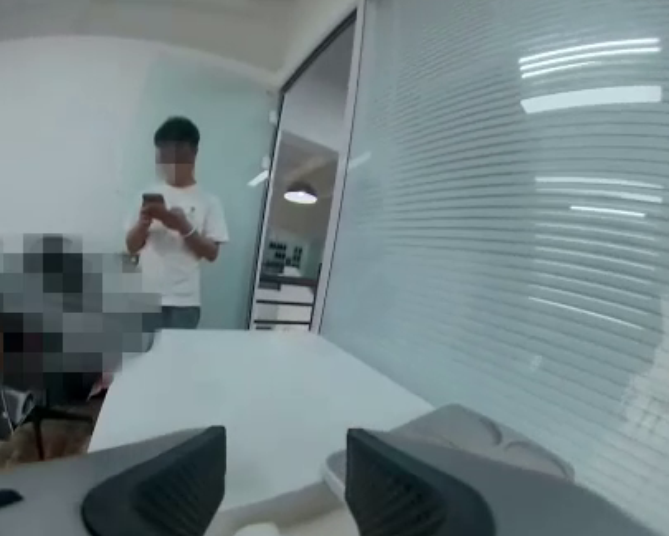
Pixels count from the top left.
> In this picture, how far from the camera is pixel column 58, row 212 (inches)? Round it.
34 in
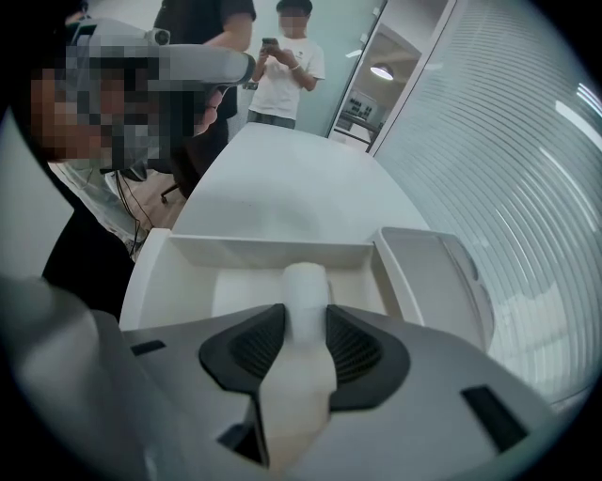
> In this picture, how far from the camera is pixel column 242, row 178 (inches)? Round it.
10 in
